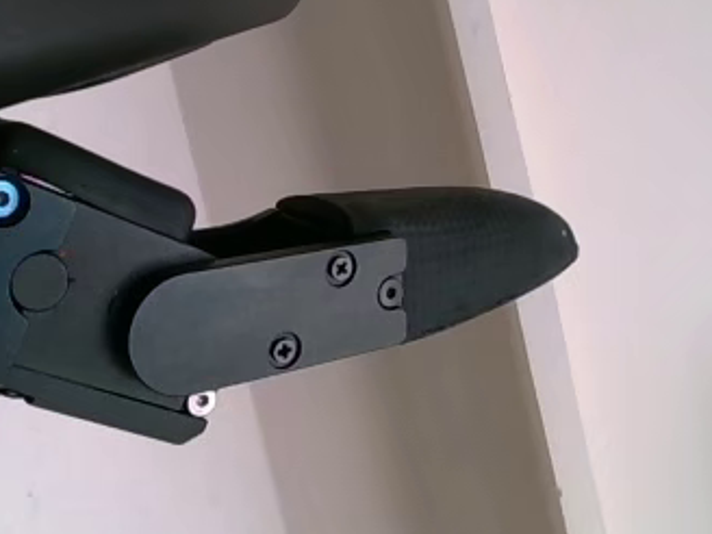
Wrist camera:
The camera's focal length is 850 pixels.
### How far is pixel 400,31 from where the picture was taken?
Pixel 400,31 sits about 55.4 centimeters away.

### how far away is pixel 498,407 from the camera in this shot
Maybe 61.4 centimeters.

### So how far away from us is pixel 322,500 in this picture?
It's 62.8 centimeters away.

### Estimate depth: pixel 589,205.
Its depth is about 58.1 centimeters.

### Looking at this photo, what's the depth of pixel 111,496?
About 34.9 centimeters.

